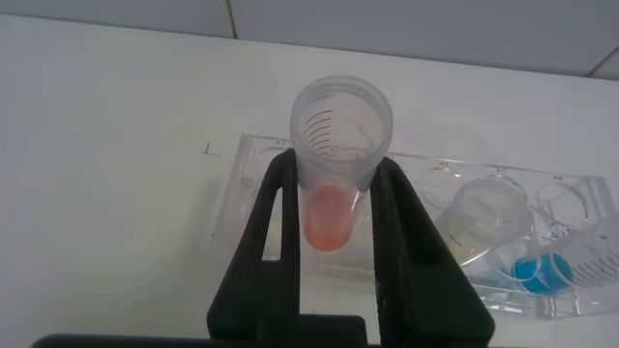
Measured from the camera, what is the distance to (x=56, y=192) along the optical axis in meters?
0.29

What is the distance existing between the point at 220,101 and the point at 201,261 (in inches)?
6.66

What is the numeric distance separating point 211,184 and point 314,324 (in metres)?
0.24

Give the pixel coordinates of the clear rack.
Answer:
[495, 298]

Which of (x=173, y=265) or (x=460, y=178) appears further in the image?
(x=460, y=178)

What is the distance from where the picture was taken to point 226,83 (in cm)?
34.7

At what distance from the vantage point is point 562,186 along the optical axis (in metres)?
0.28

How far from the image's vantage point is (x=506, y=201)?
0.471ft

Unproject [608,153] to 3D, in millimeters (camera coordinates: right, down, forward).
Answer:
(289, -23, 298)

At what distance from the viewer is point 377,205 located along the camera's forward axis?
0.11 metres

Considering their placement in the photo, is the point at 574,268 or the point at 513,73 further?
the point at 513,73

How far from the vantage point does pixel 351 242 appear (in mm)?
251

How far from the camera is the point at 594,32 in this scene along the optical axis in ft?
0.99

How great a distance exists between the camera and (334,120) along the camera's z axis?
0.411ft

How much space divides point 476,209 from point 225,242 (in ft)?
0.64

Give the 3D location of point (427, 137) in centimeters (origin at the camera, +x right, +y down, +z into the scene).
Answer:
(11.8, -3.9, 30.7)

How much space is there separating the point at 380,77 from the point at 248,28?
161mm
